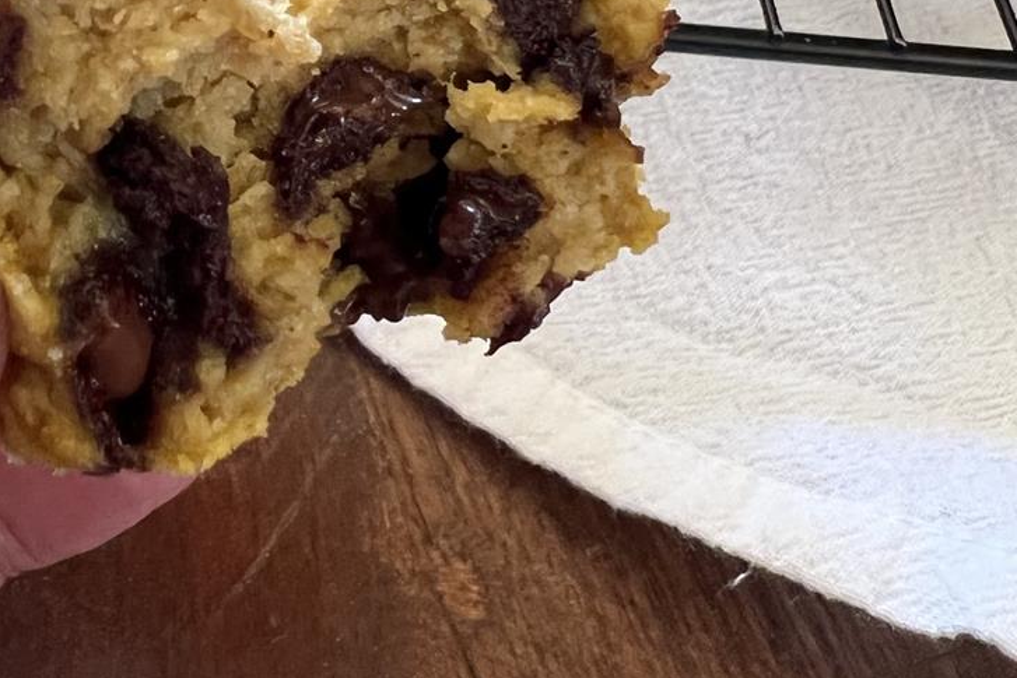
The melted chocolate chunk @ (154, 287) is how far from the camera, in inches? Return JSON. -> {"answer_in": 5.2}
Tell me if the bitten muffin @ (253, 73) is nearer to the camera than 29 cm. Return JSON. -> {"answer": true}
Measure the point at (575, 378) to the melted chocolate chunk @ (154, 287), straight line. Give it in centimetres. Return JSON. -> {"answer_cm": 7.8}
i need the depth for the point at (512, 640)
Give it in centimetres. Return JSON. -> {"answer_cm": 17.7}
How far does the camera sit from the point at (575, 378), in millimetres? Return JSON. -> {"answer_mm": 201}
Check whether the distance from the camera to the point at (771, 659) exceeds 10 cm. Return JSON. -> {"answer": true}
